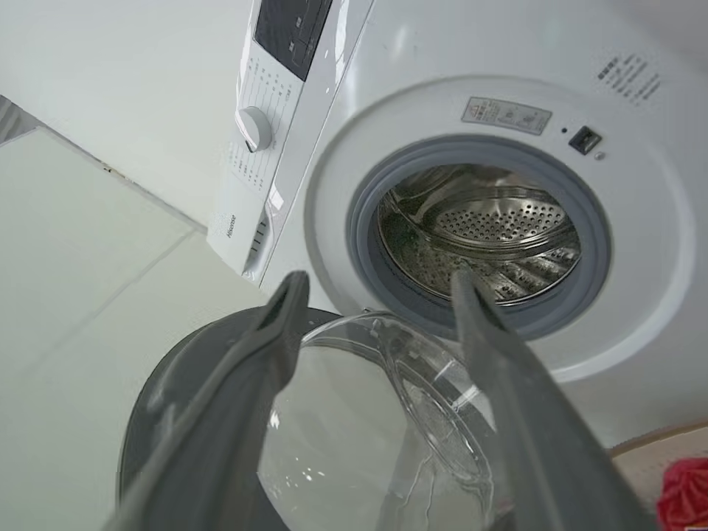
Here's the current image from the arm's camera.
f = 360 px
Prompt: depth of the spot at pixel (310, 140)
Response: Close to 17.6 in.

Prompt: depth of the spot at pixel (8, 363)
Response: Close to 38.8 in.

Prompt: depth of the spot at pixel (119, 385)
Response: Close to 42.2 in.

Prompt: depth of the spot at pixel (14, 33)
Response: Close to 51.0 in.

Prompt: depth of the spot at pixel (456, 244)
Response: Close to 34.5 in.

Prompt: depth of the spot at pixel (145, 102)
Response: Close to 49.8 in.

